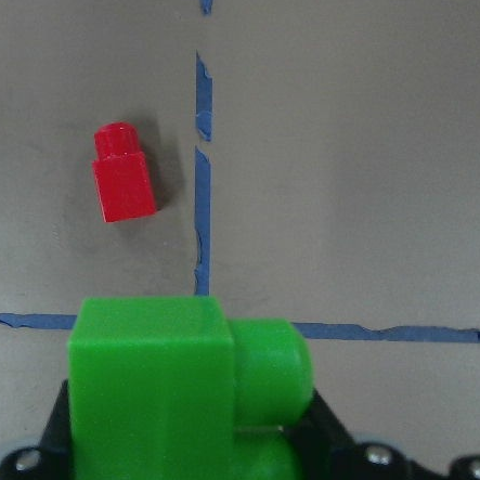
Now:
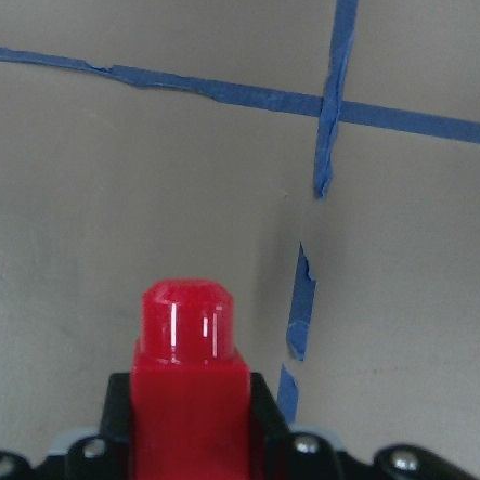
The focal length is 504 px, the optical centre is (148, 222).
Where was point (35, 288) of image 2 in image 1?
[6, 118]
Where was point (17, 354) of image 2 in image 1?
[1, 169]
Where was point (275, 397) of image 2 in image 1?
[194, 172]
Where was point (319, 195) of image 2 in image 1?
[206, 13]
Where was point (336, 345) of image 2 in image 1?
[234, 126]
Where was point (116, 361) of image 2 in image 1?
[73, 163]
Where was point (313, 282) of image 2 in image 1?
[211, 80]
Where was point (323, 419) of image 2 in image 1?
[232, 184]
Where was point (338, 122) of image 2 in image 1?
out of view
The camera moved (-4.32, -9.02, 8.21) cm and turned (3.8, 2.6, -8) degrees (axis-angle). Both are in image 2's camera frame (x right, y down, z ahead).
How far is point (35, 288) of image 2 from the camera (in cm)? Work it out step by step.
Same point in image 1: (6, 118)
Lens distortion: small
Corrected for the turn = (6, 118) rotated by (-3.8, -2.6, 8) degrees = (-3, 131)
Disparity in y = 131 - 288 = -157 px
Pixels from centre = 131 - 222 = -91 px
Depth = (focal length · move down - pixels from centre · move ahead) / disparity = (504 · (-9.02) - (-91) · 8.21) / (-157) = (-4546.08 - (-747.11)) / (-157) = -3798.97 / (-157) = 24.2 cm
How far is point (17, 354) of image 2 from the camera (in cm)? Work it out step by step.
Same point in image 1: (1, 169)
Lens distortion: small
Corrected for the turn = (1, 169) rotated by (-3.8, -2.6, 8) degrees = (-17, 180)
Disparity in y = 180 - 354 = -174 px
Pixels from centre = 180 - 222 = -42 px
Depth = (focal length · move down - pixels from centre · move ahead) / disparity = (504 · (-9.02) - (-42) · 8.21) / (-174) = (-4546.08 - (-344.82)) / (-174) = -4201.26 / (-174) = 24.1 cm
